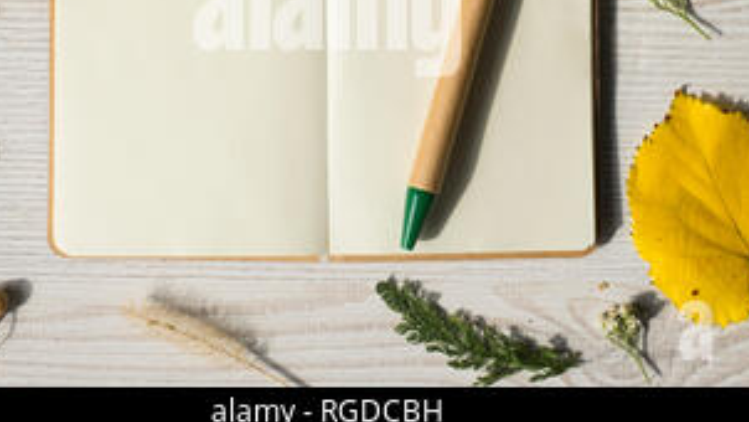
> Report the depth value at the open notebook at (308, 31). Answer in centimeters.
It's roughly 36.3 centimeters from the lens.
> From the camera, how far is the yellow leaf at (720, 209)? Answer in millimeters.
Roughly 365 millimeters from the viewpoint.
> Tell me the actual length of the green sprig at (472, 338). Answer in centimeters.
It's about 6.3 centimeters long.
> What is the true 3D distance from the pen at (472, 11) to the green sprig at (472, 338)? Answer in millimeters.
My estimate is 103 millimeters.
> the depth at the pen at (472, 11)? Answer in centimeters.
35.6 centimeters.
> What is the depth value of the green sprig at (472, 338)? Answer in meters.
0.365 meters or so.
